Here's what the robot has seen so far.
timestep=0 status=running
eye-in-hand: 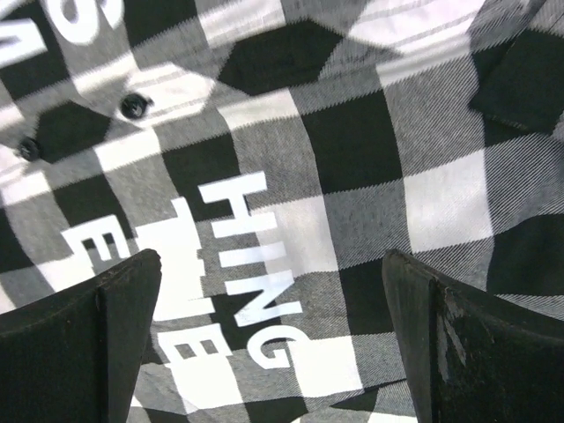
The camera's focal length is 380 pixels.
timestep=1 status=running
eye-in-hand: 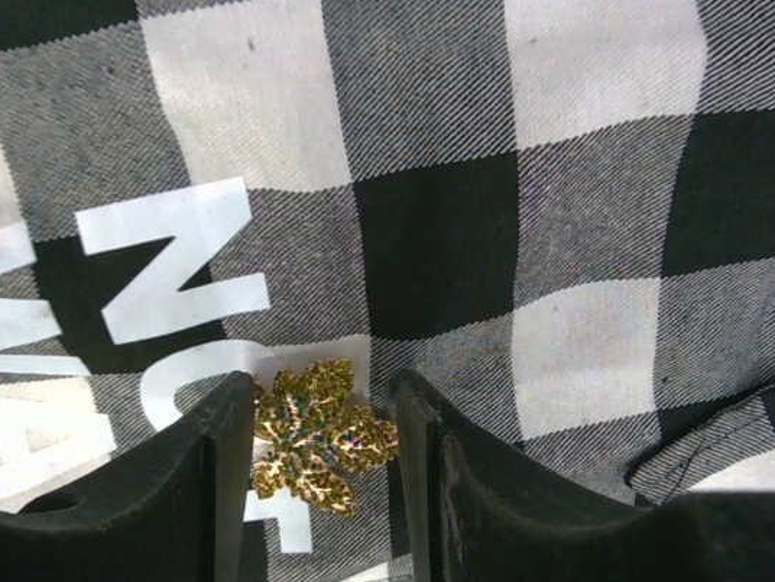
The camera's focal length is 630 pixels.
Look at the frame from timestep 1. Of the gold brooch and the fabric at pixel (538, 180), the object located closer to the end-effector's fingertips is the gold brooch.
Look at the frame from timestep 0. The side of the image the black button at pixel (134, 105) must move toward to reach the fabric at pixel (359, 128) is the right.
